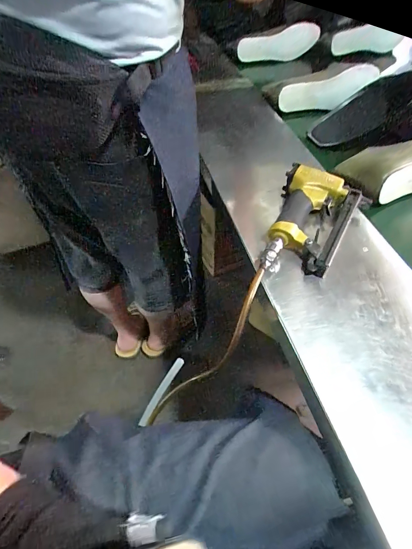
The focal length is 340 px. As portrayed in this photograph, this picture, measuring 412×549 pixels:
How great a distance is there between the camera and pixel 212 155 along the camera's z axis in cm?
98.0

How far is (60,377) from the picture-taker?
1.174 m

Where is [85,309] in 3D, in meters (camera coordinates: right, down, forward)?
(-0.416, 0.120, 1.169)

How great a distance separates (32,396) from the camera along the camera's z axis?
1154mm

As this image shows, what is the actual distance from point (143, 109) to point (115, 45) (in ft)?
0.269

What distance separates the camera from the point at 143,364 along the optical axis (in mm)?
1166

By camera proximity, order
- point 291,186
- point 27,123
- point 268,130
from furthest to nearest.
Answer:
point 268,130, point 27,123, point 291,186

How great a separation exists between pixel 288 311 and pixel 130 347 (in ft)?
2.677

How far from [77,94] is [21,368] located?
98.8 cm

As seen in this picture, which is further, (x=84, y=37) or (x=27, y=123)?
(x=27, y=123)

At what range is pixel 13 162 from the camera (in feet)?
3.097

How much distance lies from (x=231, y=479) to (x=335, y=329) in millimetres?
221

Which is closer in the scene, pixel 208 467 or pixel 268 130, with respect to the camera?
pixel 208 467

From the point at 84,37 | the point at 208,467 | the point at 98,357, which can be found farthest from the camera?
the point at 98,357

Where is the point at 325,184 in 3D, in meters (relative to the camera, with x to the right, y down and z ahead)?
(0.197, -0.148, 0.561)

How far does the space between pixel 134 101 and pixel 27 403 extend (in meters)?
1.083

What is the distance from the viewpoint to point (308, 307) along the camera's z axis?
18.28 inches

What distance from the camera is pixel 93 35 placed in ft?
1.343

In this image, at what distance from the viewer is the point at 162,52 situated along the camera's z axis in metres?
0.445

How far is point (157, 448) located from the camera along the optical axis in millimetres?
381

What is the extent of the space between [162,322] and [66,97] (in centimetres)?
74.3

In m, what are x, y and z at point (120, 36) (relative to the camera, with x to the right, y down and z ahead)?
(-0.103, -0.287, 0.409)

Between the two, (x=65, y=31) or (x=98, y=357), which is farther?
(x=98, y=357)
